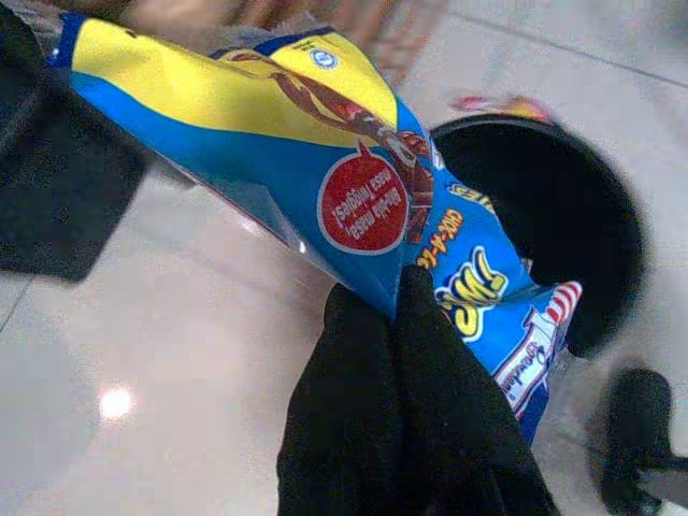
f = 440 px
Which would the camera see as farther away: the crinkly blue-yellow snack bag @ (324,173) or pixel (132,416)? pixel (132,416)
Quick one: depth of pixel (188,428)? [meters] roughly 0.655 m
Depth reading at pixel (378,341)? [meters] roughly 0.069 m
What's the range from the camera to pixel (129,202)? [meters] roughly 0.738 m
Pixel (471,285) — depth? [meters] roughly 0.132 m
